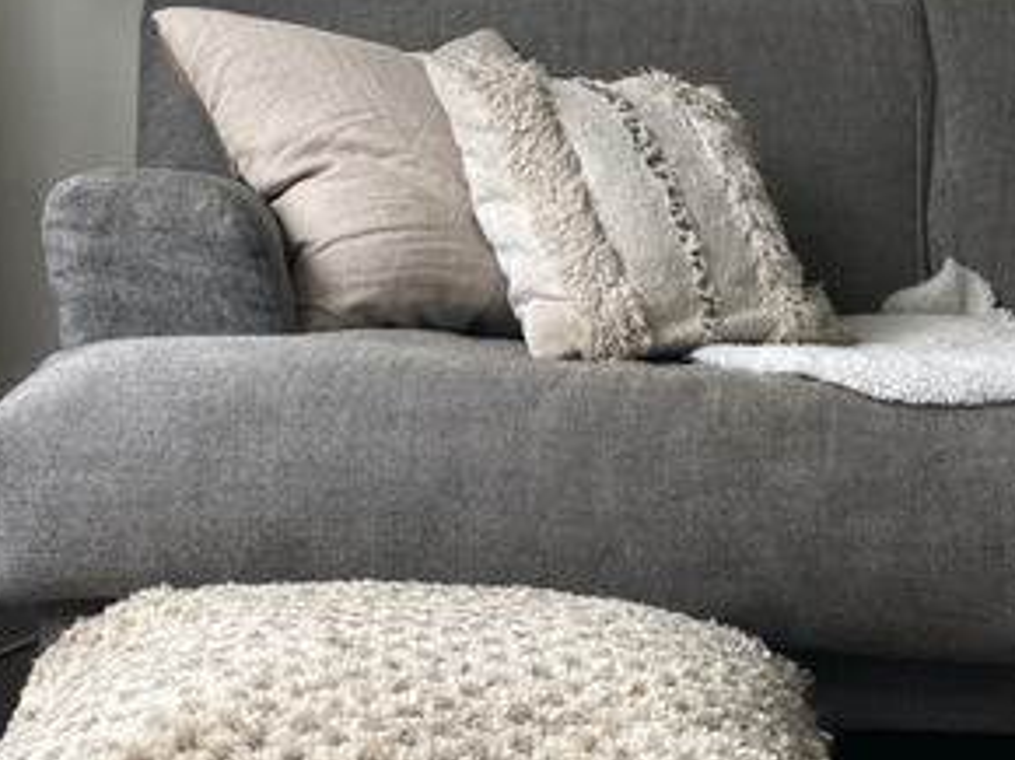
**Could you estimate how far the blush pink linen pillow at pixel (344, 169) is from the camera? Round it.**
2.1 m

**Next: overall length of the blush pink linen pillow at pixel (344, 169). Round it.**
0.4 m

